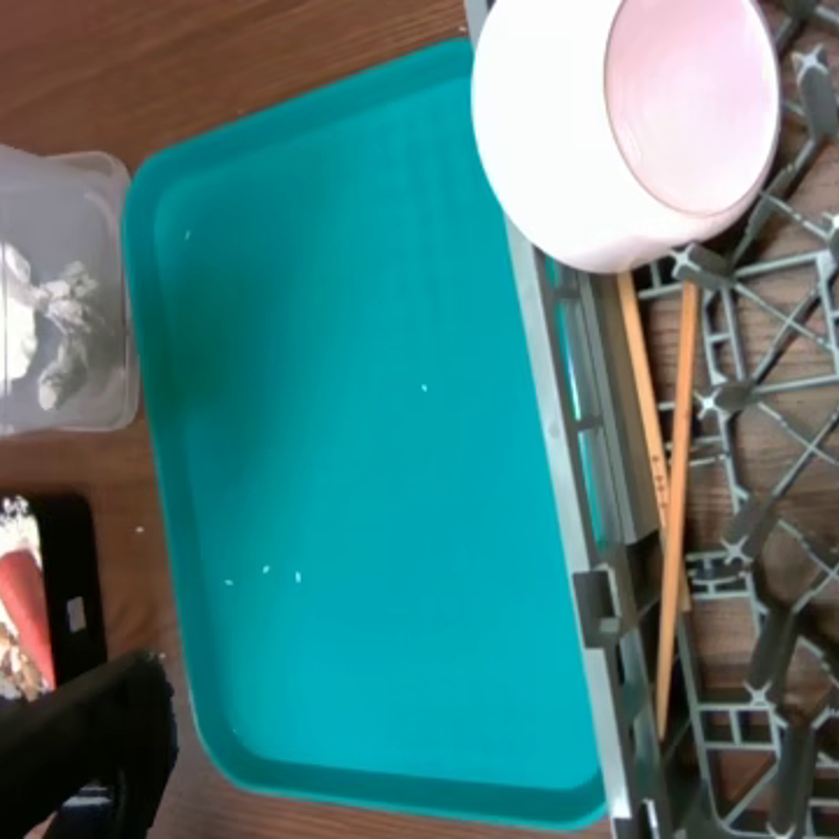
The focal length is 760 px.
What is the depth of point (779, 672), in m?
0.307
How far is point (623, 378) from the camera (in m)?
0.334
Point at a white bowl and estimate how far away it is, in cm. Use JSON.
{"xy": [625, 89], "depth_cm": 23.6}
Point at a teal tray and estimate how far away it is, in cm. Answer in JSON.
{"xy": [388, 686], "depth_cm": 44.5}
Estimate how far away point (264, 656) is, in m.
0.486
